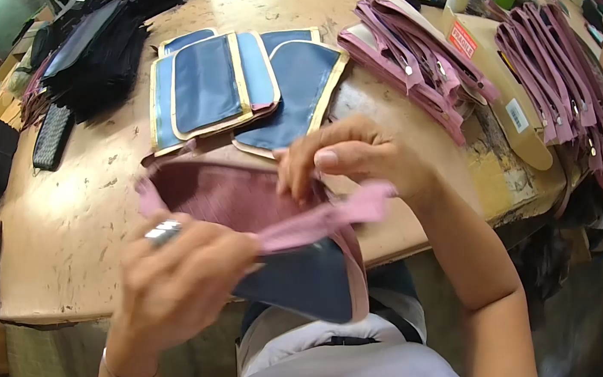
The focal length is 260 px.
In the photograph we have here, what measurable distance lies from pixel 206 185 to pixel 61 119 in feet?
1.643

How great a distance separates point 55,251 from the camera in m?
0.320

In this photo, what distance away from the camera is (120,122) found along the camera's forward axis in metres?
0.393

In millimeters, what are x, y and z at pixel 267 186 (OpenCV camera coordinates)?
(-28, -2, 220)

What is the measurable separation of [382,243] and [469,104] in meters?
0.265

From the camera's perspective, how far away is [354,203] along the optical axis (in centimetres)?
14.4

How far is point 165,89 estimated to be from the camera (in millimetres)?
382

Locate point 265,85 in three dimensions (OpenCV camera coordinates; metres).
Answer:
(-0.051, -0.157, 0.377)

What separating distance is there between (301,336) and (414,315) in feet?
0.688

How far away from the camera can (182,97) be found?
0.371 m

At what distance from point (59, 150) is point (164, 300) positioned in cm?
54.1

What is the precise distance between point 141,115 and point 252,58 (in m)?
0.220

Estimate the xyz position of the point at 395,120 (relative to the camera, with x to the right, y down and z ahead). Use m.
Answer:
(0.137, -0.100, 0.356)

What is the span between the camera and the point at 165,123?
1.180 feet

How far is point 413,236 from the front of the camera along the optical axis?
0.307 meters

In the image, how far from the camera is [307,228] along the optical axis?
14.3cm

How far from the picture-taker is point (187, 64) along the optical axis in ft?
1.310
